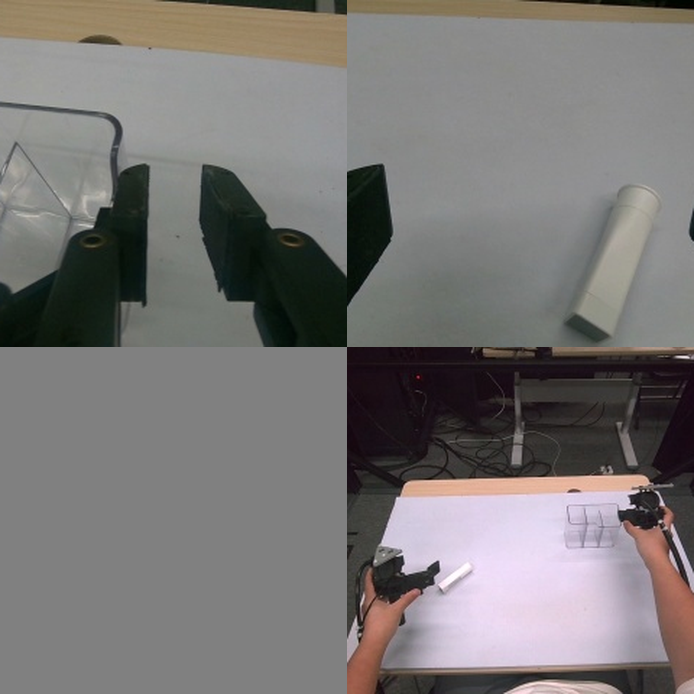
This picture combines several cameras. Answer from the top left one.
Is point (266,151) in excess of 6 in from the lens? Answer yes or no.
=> Yes.
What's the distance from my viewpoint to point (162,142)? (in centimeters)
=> 21.6 cm.
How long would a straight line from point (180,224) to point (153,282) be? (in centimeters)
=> 3.6 cm.
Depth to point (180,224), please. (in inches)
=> 7.4 in.
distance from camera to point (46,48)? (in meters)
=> 0.257 m.
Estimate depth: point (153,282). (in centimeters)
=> 17.0 cm.
